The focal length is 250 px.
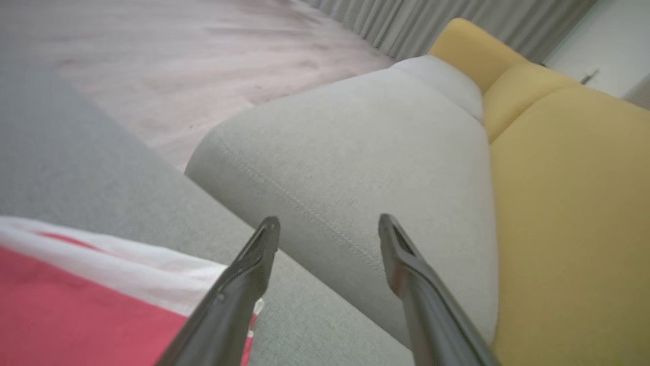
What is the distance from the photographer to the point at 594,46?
150.4 centimetres

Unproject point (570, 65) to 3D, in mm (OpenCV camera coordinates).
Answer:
(1734, -974, 1680)

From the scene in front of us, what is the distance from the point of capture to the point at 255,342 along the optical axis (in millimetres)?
182

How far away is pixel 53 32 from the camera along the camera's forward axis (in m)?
0.856

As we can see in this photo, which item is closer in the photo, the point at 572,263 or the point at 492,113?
the point at 572,263

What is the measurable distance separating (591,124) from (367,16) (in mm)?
3009

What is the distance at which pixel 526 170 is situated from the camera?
669mm

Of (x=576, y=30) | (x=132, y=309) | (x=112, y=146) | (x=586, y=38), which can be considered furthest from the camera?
(x=576, y=30)

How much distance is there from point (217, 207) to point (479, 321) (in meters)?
0.377

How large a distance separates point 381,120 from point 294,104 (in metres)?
0.207

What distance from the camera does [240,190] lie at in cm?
36.3

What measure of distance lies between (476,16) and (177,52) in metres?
2.801

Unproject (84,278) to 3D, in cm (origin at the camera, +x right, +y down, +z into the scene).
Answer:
(-14.6, 4.5, 14.6)

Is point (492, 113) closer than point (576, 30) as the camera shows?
Yes

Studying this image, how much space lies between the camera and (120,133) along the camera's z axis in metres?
0.266

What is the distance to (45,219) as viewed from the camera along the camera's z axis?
170 mm

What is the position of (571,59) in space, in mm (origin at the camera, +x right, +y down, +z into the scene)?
(1790, -1045, 1722)

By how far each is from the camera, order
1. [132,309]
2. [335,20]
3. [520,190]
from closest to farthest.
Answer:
[132,309]
[520,190]
[335,20]

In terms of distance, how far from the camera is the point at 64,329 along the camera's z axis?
0.412 feet

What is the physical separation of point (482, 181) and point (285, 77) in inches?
45.86

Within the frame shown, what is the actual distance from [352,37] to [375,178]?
294.4cm

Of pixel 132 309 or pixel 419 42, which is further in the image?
pixel 419 42

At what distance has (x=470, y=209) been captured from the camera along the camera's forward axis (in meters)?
0.505
